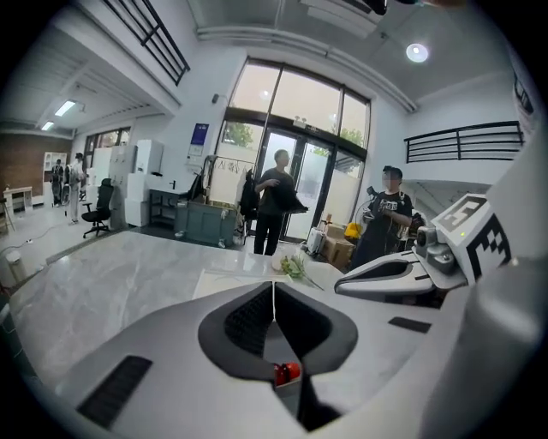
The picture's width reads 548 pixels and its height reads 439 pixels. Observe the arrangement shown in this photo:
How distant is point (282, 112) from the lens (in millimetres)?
2448

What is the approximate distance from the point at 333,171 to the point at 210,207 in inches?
109.76

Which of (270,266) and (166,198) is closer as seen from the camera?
(270,266)

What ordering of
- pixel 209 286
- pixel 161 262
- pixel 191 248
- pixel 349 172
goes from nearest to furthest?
pixel 209 286 → pixel 161 262 → pixel 191 248 → pixel 349 172

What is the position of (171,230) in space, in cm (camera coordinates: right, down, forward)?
(-197.9, 23.7, 218.5)

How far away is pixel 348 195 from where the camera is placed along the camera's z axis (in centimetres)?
300.7

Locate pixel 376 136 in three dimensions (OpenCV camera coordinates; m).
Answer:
(2.605, -2.038, 2.397)

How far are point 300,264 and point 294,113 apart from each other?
10.731 ft

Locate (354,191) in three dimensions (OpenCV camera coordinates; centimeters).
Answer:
(215.9, -69.4, 300.6)

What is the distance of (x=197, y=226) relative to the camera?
2.08 m

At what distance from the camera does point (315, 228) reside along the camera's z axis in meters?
2.63

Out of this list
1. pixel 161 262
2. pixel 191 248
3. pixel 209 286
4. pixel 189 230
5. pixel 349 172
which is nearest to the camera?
pixel 209 286

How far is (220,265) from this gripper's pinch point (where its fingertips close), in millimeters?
424

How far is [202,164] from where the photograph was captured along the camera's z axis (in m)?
2.27

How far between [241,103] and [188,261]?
3374 millimetres

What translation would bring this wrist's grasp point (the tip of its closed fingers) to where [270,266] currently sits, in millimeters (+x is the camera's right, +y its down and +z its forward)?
(-16, 154, 430)

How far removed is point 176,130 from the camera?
204.3 cm

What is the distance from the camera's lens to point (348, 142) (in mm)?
2644

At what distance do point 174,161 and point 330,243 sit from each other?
3.60m

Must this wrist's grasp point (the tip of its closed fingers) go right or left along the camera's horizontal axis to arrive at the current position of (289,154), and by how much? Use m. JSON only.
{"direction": "right", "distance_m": 0.388}

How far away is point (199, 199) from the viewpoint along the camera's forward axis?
90.60 inches

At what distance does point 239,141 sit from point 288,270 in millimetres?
2902

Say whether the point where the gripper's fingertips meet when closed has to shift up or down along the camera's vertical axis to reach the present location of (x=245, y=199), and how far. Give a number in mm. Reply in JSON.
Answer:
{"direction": "up", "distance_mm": 394}

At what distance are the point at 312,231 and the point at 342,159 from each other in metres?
1.95

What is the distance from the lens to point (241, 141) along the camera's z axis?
100.66 inches

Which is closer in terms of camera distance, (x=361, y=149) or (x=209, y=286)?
(x=209, y=286)

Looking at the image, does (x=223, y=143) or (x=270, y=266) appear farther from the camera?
(x=223, y=143)
